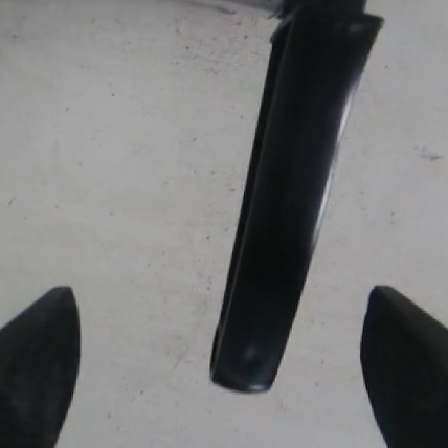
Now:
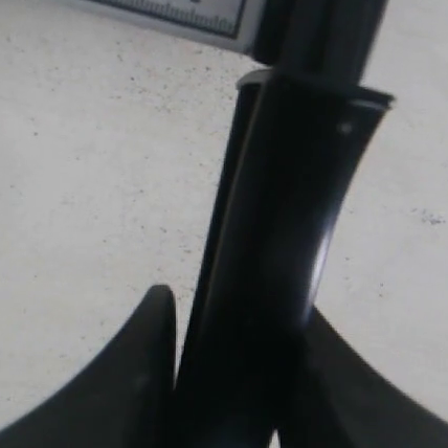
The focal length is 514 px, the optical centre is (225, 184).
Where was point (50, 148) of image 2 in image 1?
[123, 106]
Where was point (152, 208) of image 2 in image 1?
[203, 154]
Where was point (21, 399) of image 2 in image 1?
[98, 319]
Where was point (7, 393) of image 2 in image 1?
[87, 314]
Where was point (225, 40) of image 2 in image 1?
[262, 1]
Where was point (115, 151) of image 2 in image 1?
[174, 107]
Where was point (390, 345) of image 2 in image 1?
[403, 267]
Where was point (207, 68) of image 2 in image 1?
[245, 36]
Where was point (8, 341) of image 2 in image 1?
[89, 269]
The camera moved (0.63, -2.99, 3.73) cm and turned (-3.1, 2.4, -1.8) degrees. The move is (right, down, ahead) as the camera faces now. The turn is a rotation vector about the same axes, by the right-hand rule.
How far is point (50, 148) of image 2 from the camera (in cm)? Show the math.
Match in image 1: (123, 106)
Lens distortion: small
Without the rotation = (123, 106) rotated by (3.1, -2.4, 1.8) degrees = (102, 73)
Parallax in y = 73 - 148 = -75 px
Pixels from centre = 73 - 184 = -111 px
Depth = (focal length × move down - pixels from centre × move ahead) / parallax = (514 × (-2.99) - (-111) × 3.73) / (-75) = (-1536.86 - (-414.03)) / (-75) = -1122.83 / (-75) = 15.0 cm
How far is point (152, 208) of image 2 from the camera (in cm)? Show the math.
Match in image 1: (203, 154)
Lens distortion: small
Without the rotation = (203, 154) rotated by (3.1, -2.4, 1.8) degrees = (183, 125)
Parallax in y = 125 - 208 = -83 px
Pixels from centre = 125 - 184 = -59 px
Depth = (focal length × move down - pixels from centre × move ahead) / parallax = (514 × (-2.99) - (-59) × 3.73) / (-83) = (-1536.86 - (-220.07)) / (-83) = -1316.79 / (-83) = 15.9 cm
